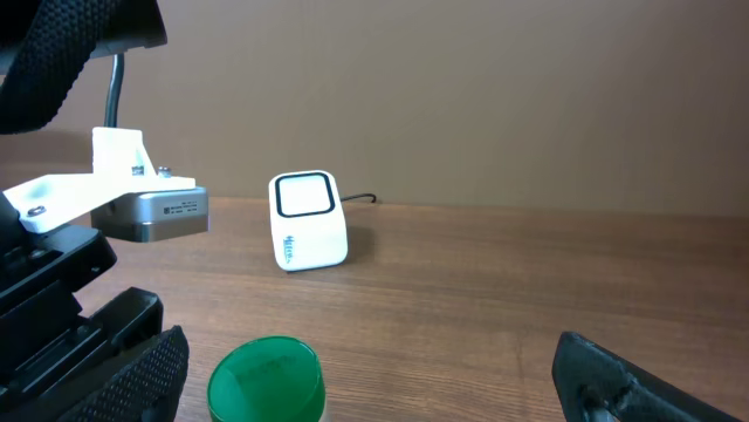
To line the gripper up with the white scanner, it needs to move 7.9 cm to the left.
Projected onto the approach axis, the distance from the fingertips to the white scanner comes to 34.6 cm.
